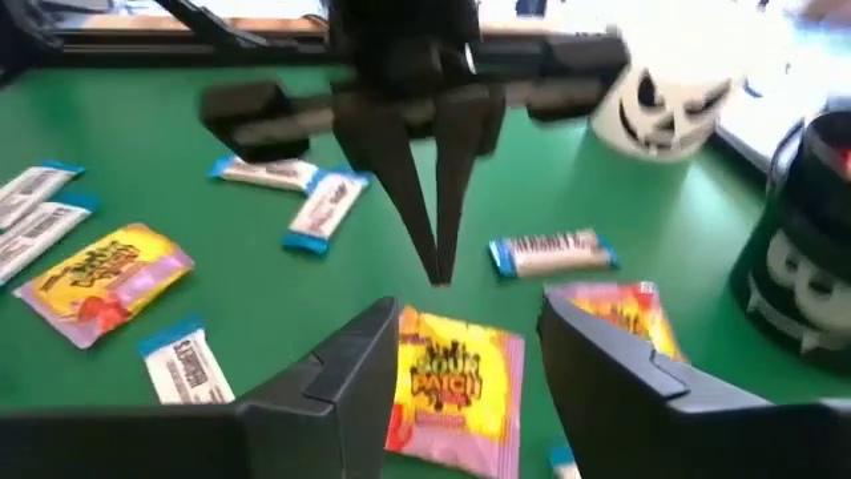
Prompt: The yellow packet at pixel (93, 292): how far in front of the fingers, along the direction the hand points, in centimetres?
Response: 13.2

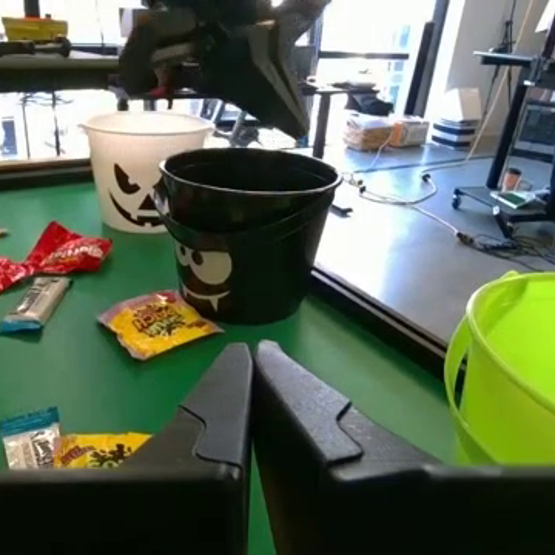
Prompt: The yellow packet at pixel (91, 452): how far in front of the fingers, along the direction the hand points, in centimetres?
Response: 12.3

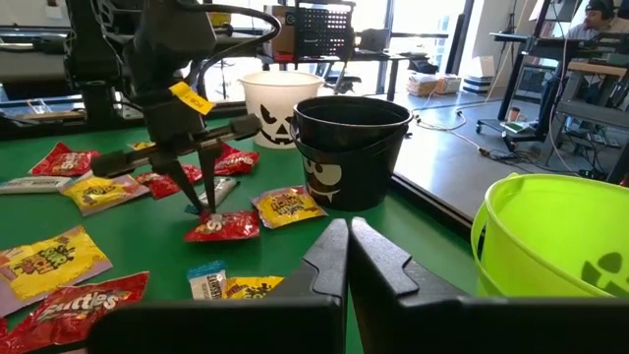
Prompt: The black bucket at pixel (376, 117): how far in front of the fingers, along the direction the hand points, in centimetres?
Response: 35.4

